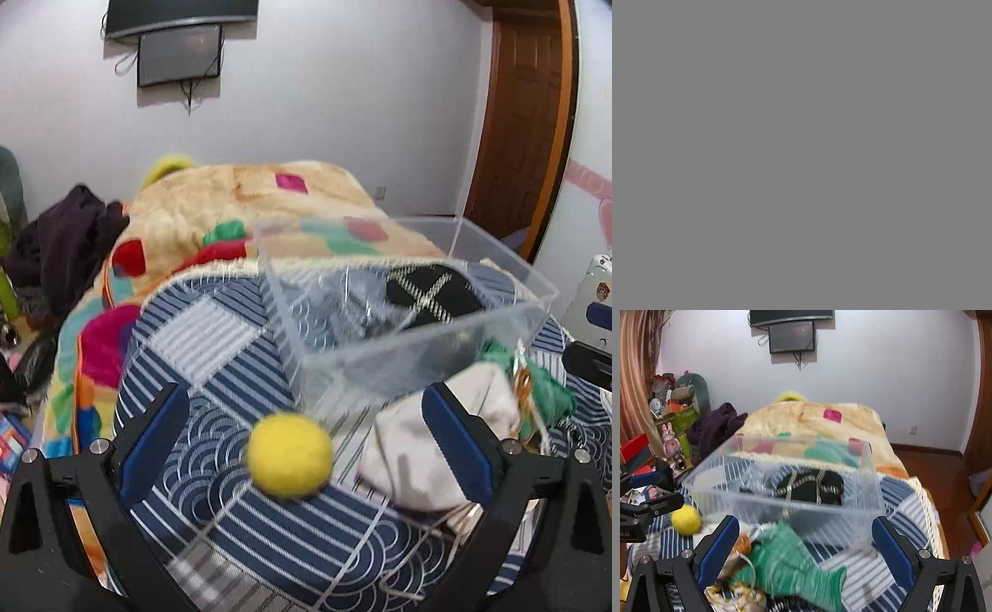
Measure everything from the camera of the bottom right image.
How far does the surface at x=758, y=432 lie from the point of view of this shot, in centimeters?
71.1 cm
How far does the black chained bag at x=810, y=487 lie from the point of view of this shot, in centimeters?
22.6 cm
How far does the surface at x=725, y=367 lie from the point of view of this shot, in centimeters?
137.7 cm
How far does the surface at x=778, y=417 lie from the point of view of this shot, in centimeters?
77.4 cm
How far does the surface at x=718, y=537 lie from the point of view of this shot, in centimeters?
7.6 cm
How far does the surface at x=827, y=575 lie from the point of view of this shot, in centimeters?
13.7 cm
